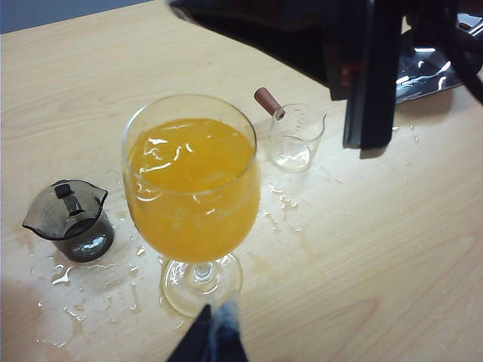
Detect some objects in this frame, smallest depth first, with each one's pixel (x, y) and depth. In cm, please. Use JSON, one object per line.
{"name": "wine glass", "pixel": [191, 174], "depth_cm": 17.4}
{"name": "clear glass measuring cup", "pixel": [296, 130], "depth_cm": 44.8}

